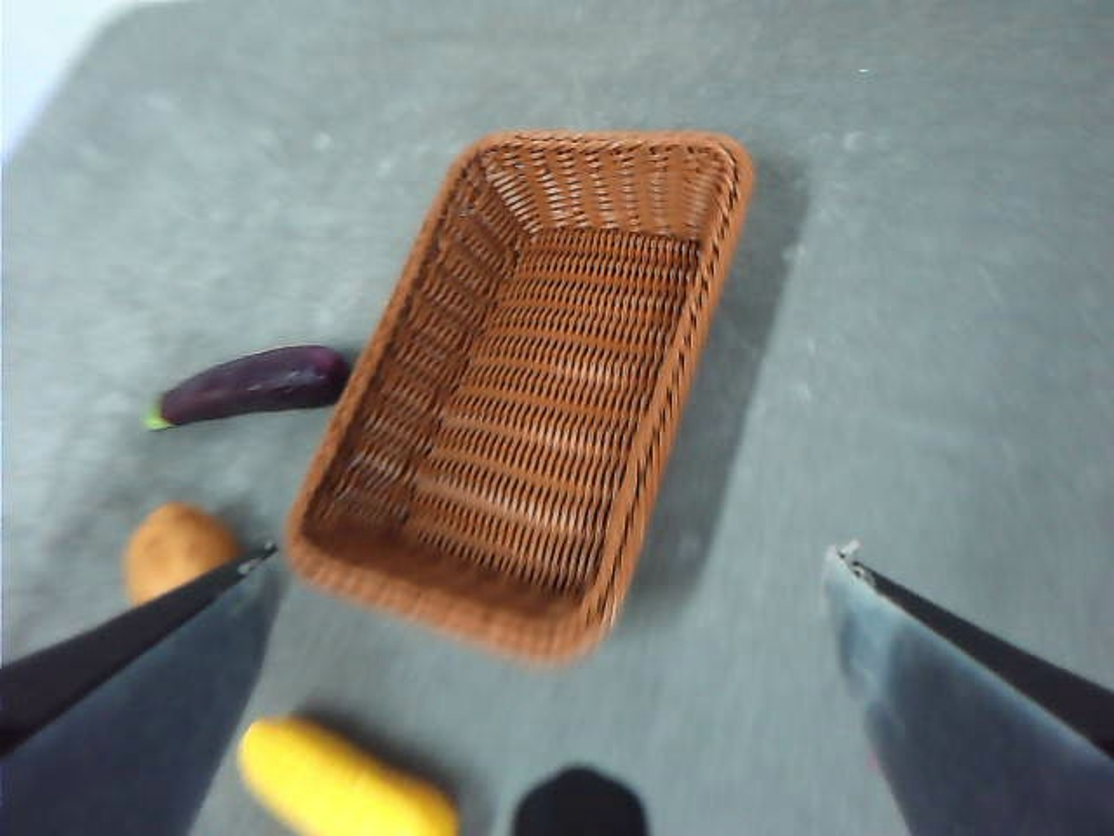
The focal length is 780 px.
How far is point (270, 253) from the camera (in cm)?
60.2
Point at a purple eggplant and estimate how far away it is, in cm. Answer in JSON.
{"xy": [296, 375], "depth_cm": 49.8}
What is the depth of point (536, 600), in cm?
38.2
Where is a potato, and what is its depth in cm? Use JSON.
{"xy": [180, 540], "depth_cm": 44.7}
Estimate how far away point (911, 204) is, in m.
0.441
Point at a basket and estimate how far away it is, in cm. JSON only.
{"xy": [477, 495], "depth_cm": 44.1}
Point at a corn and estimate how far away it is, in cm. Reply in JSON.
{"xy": [326, 788], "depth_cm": 37.5}
